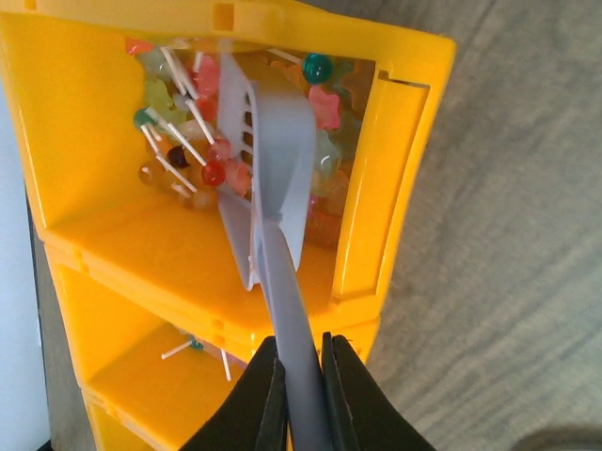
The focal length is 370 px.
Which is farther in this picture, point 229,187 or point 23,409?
point 23,409

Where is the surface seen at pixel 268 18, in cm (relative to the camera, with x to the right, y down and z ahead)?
(-0.8, -5.6, 9.9)

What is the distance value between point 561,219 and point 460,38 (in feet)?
0.277

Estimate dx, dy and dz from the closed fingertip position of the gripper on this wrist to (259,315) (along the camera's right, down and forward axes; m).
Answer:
(-0.018, 0.002, 0.052)

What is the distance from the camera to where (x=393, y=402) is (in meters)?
0.232

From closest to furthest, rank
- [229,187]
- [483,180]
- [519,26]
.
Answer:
1. [519,26]
2. [483,180]
3. [229,187]

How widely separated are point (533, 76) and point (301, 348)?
0.438 ft

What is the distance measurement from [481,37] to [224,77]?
0.369 feet

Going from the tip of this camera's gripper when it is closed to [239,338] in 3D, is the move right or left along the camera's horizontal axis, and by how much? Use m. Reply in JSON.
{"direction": "left", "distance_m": 0.025}

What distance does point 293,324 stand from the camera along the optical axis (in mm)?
84

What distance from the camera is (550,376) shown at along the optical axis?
0.585 feet

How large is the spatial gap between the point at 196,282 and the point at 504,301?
145 millimetres

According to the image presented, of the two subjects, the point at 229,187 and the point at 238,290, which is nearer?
the point at 238,290

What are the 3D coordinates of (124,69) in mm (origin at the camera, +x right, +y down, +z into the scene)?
(-96, -86, 200)

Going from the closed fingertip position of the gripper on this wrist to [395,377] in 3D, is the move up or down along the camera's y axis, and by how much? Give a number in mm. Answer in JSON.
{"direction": "down", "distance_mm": 59}

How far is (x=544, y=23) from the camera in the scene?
130mm

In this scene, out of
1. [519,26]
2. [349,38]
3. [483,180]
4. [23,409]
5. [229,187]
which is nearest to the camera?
[349,38]

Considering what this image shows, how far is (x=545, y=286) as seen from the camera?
164 mm

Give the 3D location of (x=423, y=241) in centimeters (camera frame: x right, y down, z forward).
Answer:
(6.2, 0.8, 18.2)

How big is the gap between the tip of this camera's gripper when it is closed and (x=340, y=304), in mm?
52

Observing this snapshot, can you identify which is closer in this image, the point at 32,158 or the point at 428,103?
the point at 428,103

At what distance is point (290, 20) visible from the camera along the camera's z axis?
99 millimetres

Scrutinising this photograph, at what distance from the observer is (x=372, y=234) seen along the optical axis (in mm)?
137

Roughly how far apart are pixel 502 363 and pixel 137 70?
25.2cm

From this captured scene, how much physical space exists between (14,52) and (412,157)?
0.176m

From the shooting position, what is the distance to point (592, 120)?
5.27 inches

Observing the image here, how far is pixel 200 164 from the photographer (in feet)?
0.687
